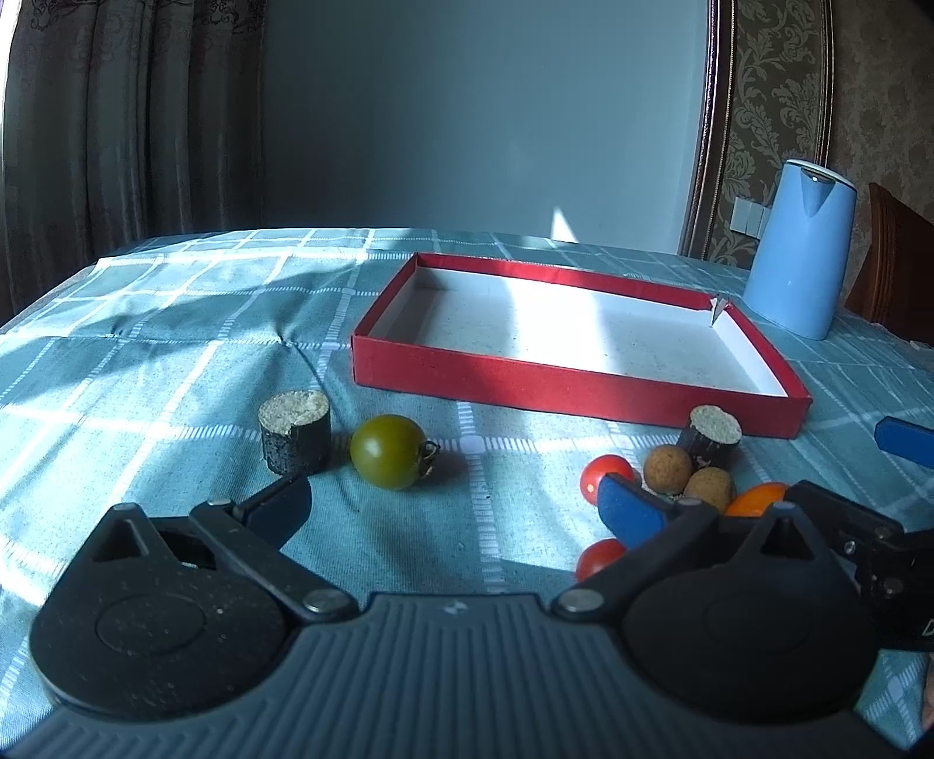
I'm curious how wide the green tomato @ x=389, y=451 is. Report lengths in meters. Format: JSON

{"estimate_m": 0.035}

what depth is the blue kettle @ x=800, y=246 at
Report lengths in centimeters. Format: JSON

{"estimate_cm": 41.6}

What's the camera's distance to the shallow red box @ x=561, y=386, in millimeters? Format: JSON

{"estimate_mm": 242}

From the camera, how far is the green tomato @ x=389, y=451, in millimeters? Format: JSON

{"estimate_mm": 181}

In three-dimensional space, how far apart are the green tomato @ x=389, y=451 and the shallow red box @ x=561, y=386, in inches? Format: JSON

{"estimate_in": 4.3}

